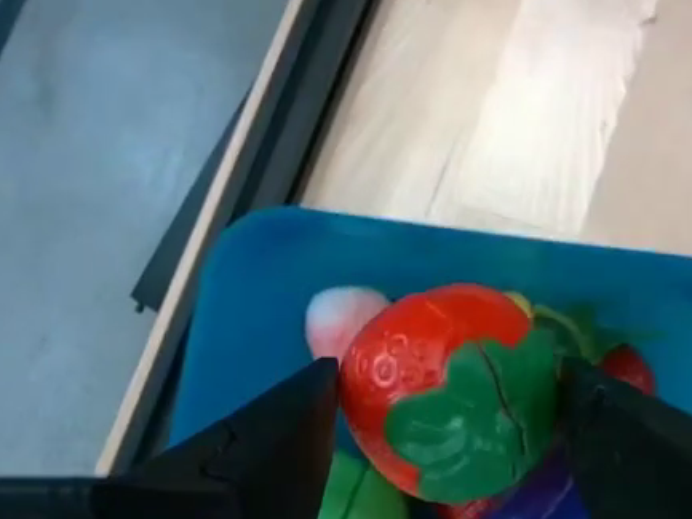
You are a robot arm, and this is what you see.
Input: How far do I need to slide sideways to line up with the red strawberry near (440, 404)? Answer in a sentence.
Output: The arm's lateral step to align the jaws with the red strawberry near (440, 404) is 0.4 cm to the left.
